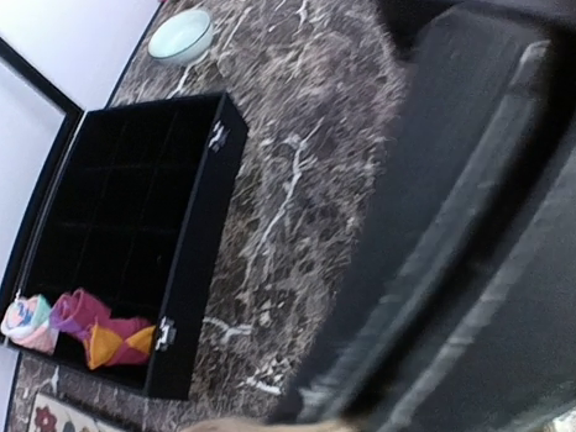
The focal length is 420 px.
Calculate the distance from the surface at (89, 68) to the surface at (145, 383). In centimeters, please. 55.8 centimeters
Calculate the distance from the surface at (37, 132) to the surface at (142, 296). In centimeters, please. 30.3 centimeters
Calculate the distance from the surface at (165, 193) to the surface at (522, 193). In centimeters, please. 47.4 centimeters
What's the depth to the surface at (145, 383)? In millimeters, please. 362 millimeters
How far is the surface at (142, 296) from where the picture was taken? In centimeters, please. 45.7 centimeters
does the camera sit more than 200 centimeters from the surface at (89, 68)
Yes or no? no
